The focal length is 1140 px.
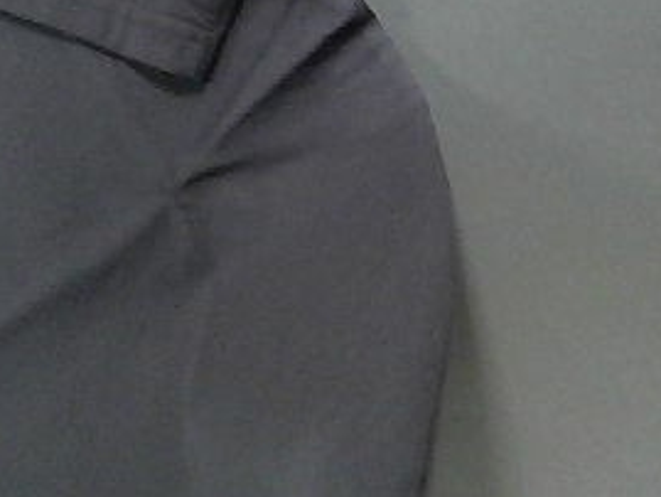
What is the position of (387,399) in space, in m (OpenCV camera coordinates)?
(0.021, 0.056, 0.432)

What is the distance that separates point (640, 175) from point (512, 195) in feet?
0.157

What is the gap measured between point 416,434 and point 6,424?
165 mm

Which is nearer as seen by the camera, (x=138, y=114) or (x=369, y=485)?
(x=369, y=485)

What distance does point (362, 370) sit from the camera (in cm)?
43.6

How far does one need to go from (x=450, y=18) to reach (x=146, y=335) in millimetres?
174

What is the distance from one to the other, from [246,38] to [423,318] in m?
0.134

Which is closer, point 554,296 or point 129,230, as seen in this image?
point 554,296

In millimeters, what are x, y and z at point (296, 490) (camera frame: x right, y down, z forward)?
(-13, 89, 435)

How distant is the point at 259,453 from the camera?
1.446 ft

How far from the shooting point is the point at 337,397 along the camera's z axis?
1.431 feet

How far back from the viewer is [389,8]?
44.8 cm

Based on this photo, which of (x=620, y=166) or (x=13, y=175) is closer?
(x=620, y=166)

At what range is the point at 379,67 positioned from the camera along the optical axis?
44.8cm

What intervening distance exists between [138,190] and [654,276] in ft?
0.669

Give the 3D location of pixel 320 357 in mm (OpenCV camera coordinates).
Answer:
(-4, 41, 440)

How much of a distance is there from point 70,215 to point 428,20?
166 millimetres

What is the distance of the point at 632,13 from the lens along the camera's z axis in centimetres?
42.9

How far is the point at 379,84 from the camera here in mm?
447

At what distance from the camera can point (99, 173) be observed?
46.6 cm

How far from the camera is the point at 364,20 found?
0.449m
